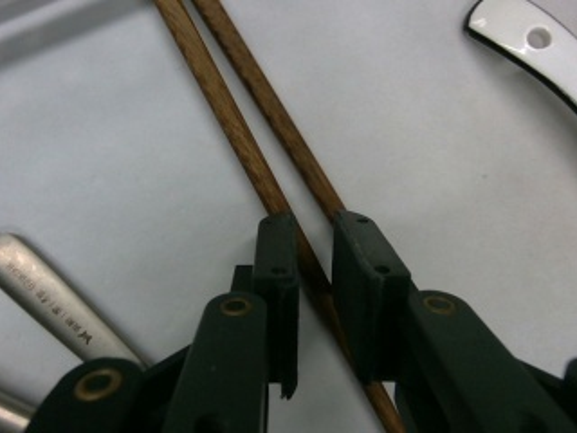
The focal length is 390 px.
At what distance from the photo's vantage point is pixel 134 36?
10.8cm

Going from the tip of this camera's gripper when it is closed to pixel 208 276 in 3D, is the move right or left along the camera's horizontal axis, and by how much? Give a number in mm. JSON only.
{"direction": "left", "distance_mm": 30}

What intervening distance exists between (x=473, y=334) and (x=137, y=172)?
0.09 m

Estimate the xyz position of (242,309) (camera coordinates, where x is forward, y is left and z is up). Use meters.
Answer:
(0.068, 0.008, -0.016)

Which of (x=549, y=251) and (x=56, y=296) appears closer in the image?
(x=56, y=296)

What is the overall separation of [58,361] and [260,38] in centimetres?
10.7

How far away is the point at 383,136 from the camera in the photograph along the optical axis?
11.8 centimetres

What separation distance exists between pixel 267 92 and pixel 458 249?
75mm

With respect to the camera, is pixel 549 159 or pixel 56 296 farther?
pixel 549 159

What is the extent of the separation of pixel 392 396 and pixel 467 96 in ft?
0.30

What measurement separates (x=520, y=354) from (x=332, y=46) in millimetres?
112

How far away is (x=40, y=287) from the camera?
102mm

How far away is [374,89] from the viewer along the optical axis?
0.12m

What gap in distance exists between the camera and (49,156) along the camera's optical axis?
0.10 meters

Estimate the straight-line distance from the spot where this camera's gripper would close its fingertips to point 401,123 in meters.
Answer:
0.04

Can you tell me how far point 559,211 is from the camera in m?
0.13

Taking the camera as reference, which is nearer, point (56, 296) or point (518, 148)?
point (56, 296)

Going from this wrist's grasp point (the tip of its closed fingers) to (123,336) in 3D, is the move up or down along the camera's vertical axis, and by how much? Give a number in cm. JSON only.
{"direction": "down", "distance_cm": 2.6}

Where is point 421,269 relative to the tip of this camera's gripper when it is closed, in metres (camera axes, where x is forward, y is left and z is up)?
(0.006, -0.033, -0.009)

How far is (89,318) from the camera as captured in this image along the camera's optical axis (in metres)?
0.10

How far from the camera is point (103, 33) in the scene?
107 millimetres

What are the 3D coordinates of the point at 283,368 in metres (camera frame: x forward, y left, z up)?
(0.073, 0.001, -0.028)

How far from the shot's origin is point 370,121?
118mm

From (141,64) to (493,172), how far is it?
11.0 centimetres

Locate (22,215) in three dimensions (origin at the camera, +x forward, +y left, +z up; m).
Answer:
(0.104, 0.072, 0.000)
